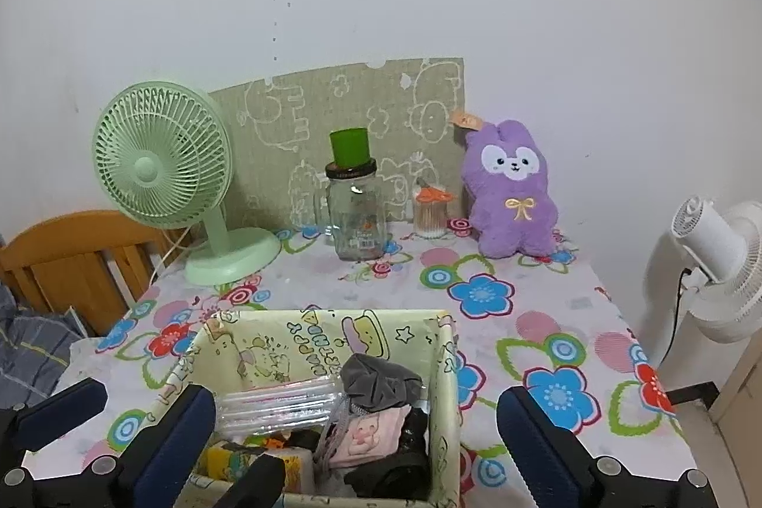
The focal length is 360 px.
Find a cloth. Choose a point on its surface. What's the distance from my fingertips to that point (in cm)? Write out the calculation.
Where the fingertips would meet: at (357, 388), depth ≈ 12.9 cm
Cloth: at (375, 383), depth ≈ 24.4 cm
Ahead = object depth - fingertip depth = 24.4 - 12.9 = 11.5 cm
Right of the fingertips ≈ 1.3 cm
Down from the fingertips ≈ 2.9 cm
Straight-line distance = √(ahead² + right² + down²) = √(11.5² + 1.3² + 2.9²) = 11.9 cm
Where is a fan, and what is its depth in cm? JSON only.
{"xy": [161, 151], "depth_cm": 37.4}
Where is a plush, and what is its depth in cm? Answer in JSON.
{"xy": [515, 214], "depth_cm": 45.8}
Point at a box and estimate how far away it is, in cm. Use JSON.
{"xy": [242, 348], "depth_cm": 30.3}
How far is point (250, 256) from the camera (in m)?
0.548
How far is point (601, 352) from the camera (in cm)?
31.2
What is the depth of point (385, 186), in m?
0.609
